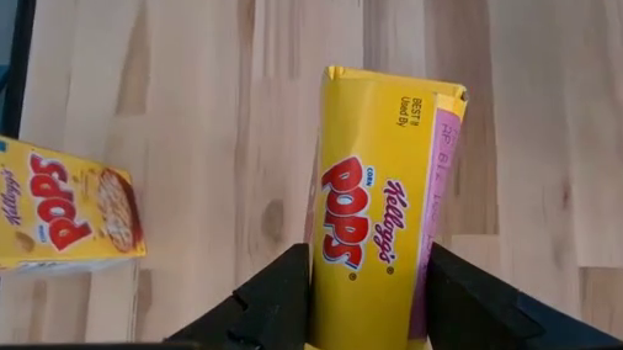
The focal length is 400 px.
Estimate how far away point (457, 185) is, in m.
0.266
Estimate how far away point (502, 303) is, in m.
0.069
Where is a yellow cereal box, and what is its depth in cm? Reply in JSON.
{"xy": [33, 207], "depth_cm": 23.3}
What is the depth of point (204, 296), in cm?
29.8
